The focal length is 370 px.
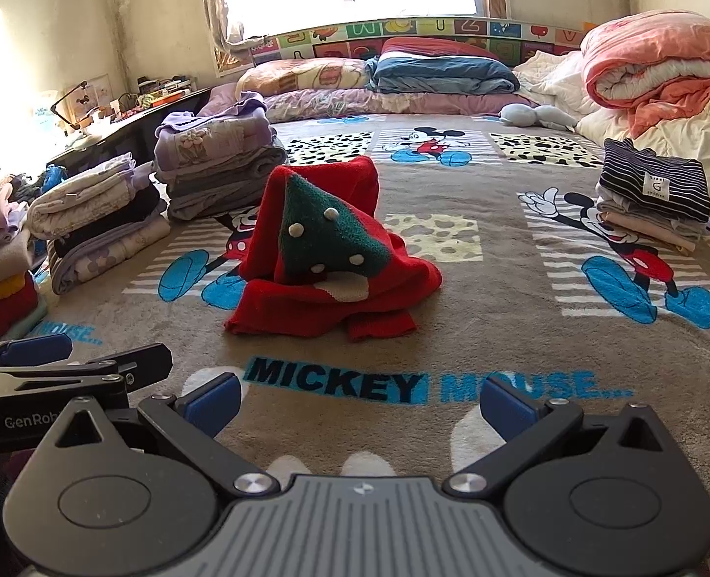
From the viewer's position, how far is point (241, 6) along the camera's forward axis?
1.37m

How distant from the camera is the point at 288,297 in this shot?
1.162 ft

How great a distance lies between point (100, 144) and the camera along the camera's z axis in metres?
1.11

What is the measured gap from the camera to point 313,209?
1.063 ft

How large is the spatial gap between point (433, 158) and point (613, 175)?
16.17 inches

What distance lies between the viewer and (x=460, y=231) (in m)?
0.50

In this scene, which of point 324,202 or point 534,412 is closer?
point 534,412

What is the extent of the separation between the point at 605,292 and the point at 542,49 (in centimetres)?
163.2

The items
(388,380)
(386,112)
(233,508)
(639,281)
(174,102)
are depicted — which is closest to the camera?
(233,508)

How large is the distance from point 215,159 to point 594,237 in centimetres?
63.1

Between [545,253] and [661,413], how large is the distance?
26.6cm

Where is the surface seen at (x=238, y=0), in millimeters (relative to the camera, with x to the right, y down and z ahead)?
(-596, -1454, 1344)

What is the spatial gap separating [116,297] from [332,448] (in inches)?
16.34

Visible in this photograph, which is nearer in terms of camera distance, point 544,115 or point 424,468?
point 424,468

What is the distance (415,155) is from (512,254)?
0.44 m

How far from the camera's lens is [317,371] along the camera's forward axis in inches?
13.01

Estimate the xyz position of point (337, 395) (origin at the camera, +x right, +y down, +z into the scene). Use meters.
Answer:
(-0.015, 0.093, 0.309)

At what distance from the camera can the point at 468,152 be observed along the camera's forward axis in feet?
2.57

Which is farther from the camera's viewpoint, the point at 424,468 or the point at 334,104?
the point at 334,104

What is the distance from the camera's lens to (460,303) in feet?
1.26

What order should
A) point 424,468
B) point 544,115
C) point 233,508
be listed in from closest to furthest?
point 233,508 → point 424,468 → point 544,115

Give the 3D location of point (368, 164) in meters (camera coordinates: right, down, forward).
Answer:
(0.016, -0.152, 0.430)

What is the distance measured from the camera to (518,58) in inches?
54.43
